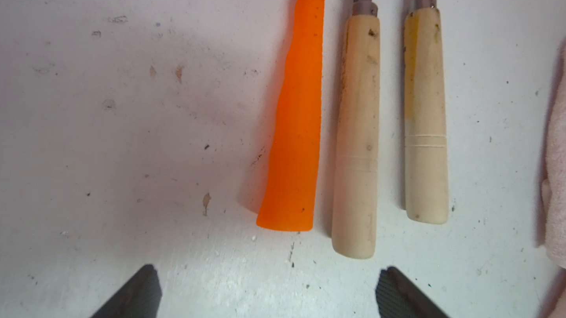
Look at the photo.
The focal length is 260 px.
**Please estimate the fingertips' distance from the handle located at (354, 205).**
About 6.8 cm.

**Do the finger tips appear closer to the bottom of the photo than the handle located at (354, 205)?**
Yes.

